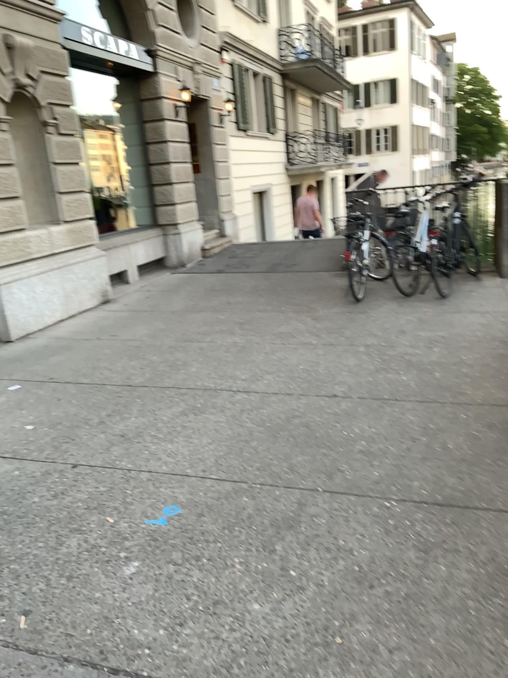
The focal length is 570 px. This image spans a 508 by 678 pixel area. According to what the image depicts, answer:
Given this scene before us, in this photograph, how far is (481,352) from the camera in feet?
14.1

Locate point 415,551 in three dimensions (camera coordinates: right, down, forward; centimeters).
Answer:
(62, 83, 219)

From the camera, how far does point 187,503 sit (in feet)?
8.54

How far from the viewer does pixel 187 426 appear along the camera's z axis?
3.42 metres

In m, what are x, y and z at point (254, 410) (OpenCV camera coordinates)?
(-0.01, 0.47, 3.59)

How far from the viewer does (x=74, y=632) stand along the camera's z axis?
1.90 m

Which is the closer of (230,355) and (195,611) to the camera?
(195,611)

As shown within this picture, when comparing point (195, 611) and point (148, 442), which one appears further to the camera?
point (148, 442)

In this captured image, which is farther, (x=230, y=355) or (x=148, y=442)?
(x=230, y=355)

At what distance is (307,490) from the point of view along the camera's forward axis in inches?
104

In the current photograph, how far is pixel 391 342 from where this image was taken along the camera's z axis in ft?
15.4

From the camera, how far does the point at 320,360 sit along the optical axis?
439 centimetres

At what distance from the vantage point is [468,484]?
2.61 meters

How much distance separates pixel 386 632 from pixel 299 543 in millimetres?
537

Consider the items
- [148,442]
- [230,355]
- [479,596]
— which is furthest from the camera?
[230,355]

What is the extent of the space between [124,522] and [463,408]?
208 centimetres

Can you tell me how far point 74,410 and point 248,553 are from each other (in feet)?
6.46

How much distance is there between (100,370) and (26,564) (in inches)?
93.7

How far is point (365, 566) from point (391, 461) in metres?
0.82

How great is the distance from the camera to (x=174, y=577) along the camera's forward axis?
213cm

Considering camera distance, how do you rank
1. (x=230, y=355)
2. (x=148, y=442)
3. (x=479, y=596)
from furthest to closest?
(x=230, y=355) > (x=148, y=442) > (x=479, y=596)

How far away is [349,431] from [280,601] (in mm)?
1356

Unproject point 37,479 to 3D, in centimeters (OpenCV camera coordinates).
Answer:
(-112, 73, 290)
